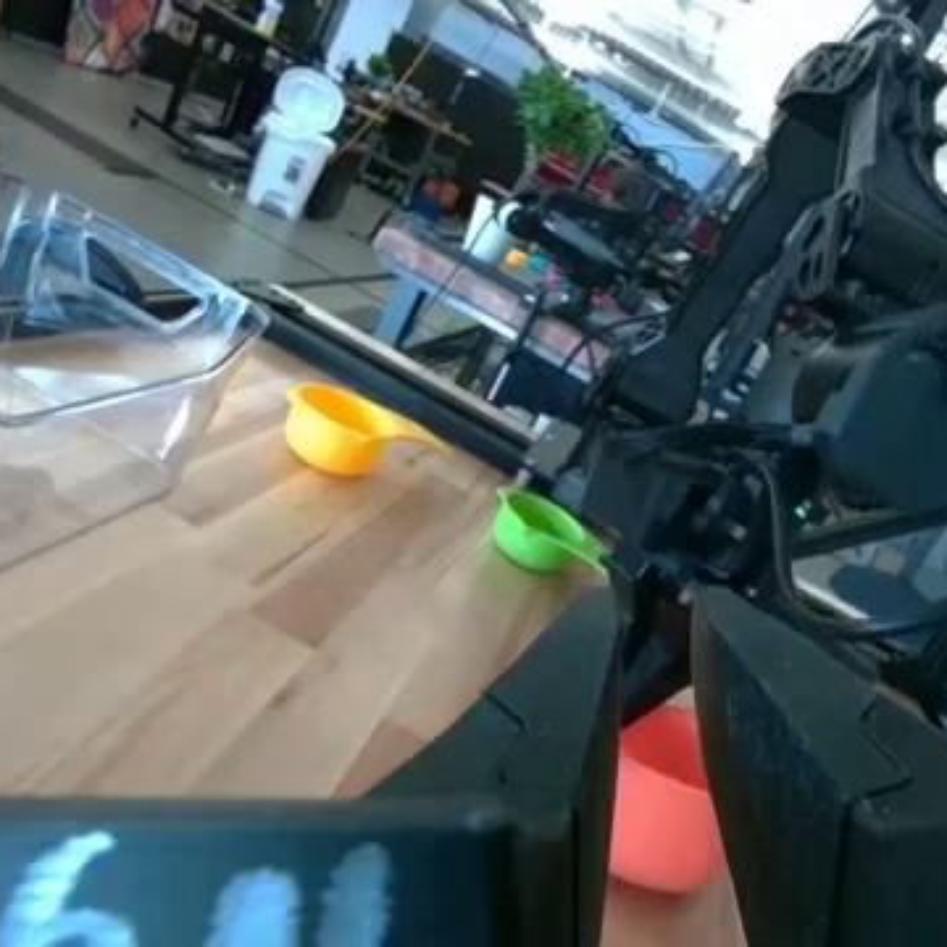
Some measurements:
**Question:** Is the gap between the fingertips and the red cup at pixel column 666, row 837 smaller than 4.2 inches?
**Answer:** No.

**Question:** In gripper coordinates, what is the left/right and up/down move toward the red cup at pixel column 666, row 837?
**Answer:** 0.8 inches right; 7.7 inches down.

